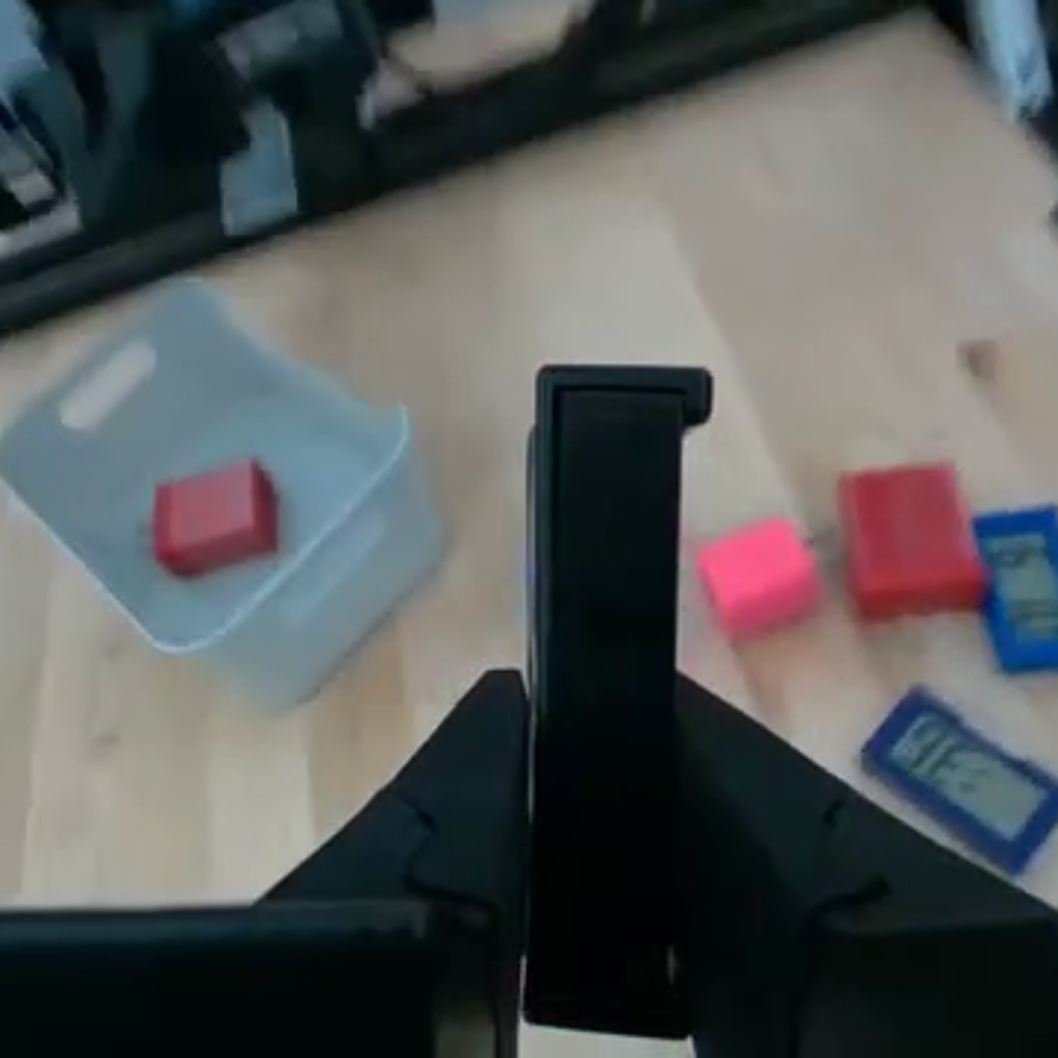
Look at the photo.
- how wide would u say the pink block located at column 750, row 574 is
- 0.044 metres.
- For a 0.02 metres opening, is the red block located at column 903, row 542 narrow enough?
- No.
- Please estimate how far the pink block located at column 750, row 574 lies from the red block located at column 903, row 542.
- 0.059 metres.
